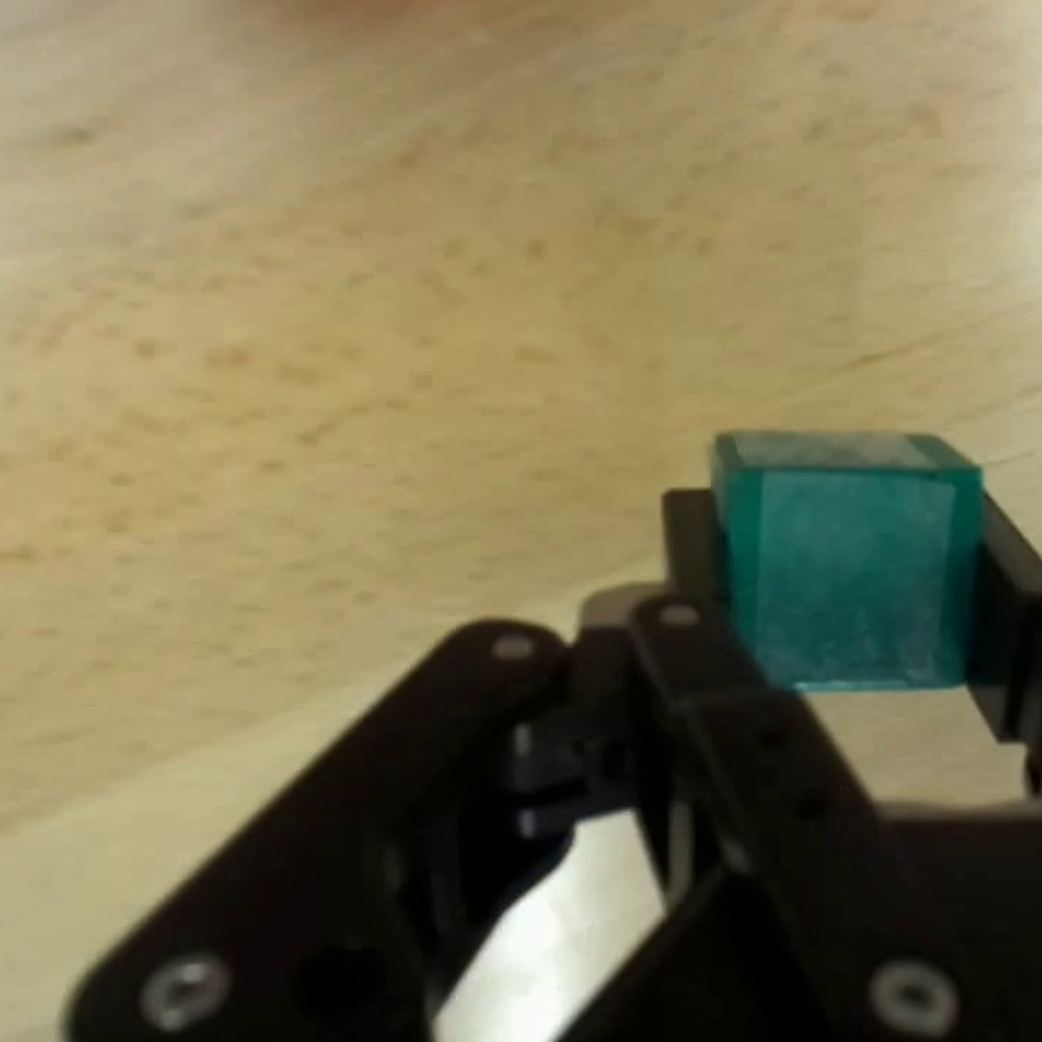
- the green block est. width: 3cm
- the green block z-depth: 14cm
